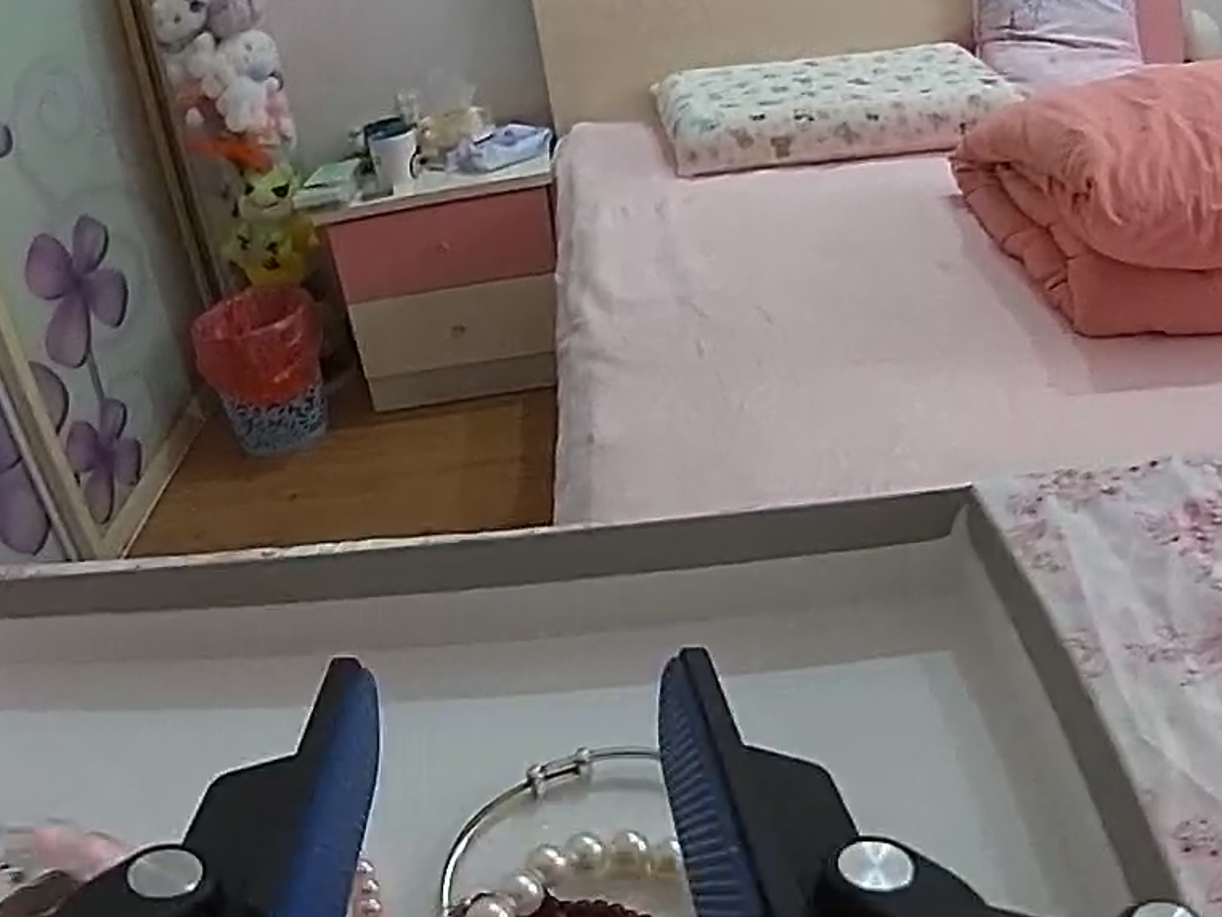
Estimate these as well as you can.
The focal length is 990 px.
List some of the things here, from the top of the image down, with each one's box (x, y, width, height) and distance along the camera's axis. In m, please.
1. floral pillow: [654, 43, 364, 134]; 1.567 m
2. pink nightstand: [315, 156, 241, 255]; 1.927 m
3. red trash can: [189, 284, 137, 174]; 1.874 m

